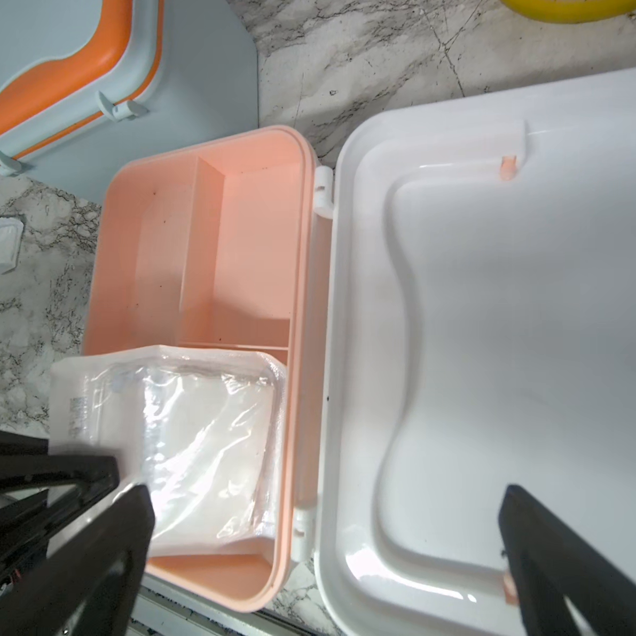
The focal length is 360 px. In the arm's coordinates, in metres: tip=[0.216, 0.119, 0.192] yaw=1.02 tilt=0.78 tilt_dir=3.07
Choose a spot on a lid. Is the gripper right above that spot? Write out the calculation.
Lid: at (559, 338)
Spot straight below the gripper: (401, 458)
Error right in the image ≈ 0.070 m
Error up in the image ≈ 0.050 m
Image right, in the arm's axes = (cos(yaw), sin(yaw)) = (cos(1.02), sin(1.02)) = (0.523, 0.852)
Image up, in the arm's axes = (-sin(yaw), cos(yaw)) = (-0.852, 0.523)
Move = error right * image right + error up * image up = 0.070 * (0.523, 0.852) + 0.050 * (-0.852, 0.523) = (-0.006, 0.086) m
Target = tip + move = (0.216, 0.119) + (-0.006, 0.086) = (0.210, 0.205) m
Distance to move = sqrt((-0.006)^2 + 0.086^2) = 0.086 m
Lined up (within 0.02 m)? 0.086 >= 0.02, so no
